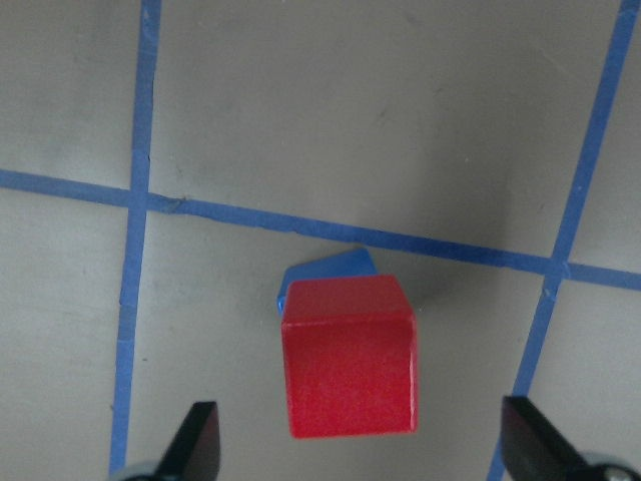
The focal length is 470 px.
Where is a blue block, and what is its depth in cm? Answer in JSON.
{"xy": [355, 263], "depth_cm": 23.8}
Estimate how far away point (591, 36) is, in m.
0.235
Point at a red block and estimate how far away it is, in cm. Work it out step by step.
Pixel: (348, 330)
Endpoints: (285, 359), (416, 352)
Apparent size = √((416 - 285)² + (359 - 352)²) = 131 px
Real size ≈ 4.6 cm
Depth = focal length × real size / apparent size = 470 × 4.6 / 131 = 16.5 cm
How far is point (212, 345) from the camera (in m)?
0.274
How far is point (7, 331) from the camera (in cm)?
27.2
